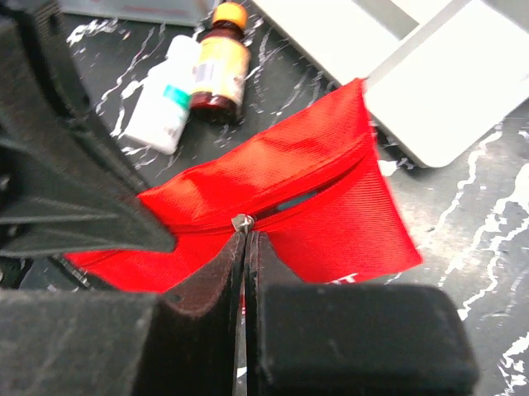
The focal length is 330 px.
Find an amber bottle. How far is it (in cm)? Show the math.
Position in the image: (221, 69)
Edge pixels: (199, 58), (247, 66)
Apparent span = sqrt((247 - 199)^2 + (66 - 58)^2) = 49 px
Real span: about 4.1 cm
Depth = focal length * real span / apparent span = 330 * 4.1 / 49 = 27.6 cm
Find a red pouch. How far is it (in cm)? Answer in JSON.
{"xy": [345, 233], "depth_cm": 15.4}
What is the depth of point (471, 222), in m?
0.242
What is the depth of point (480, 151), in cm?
24.7
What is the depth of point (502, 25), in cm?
25.4
